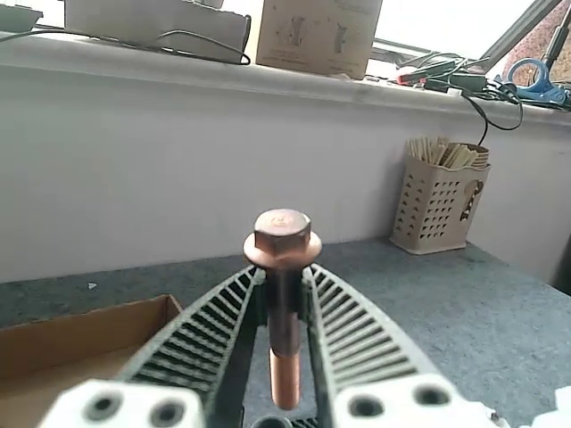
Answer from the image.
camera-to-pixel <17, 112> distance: 0.388 meters
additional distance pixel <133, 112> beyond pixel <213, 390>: 0.355 meters
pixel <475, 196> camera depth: 0.708 meters
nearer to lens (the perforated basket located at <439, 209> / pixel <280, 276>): Pixel <280, 276>
